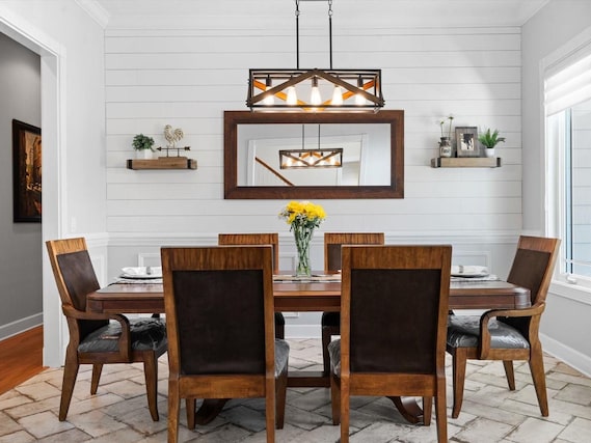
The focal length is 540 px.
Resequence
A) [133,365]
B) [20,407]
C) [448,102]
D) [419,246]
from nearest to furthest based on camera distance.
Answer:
1. [419,246]
2. [20,407]
3. [133,365]
4. [448,102]

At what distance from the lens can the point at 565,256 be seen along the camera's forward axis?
13.5 feet

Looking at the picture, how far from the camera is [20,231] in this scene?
5125 millimetres

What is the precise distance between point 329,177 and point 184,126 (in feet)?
4.50

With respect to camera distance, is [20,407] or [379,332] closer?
[379,332]

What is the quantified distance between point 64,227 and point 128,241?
848mm

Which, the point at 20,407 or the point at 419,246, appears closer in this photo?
the point at 419,246

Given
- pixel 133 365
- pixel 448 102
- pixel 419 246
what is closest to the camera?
pixel 419 246

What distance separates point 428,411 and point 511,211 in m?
2.64

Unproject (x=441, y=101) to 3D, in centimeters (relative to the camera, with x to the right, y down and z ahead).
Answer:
(130, -107, 477)

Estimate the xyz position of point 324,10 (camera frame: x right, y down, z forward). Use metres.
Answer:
(0.25, -1.78, 4.55)

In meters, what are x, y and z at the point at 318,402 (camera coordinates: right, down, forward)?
(0.13, 1.05, 3.14)

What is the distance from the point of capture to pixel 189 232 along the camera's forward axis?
4.82 metres

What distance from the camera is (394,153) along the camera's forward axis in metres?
4.75

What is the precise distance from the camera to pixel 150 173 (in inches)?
190

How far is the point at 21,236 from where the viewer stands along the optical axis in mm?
5141

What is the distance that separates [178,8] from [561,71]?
10.3 feet

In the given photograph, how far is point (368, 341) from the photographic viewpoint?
7.35 feet

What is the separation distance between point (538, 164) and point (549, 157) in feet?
0.45

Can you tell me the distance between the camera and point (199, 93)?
4.81 m

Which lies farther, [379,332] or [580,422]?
[580,422]

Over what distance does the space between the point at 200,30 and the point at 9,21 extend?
71.2 inches

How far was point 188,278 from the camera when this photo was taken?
217cm
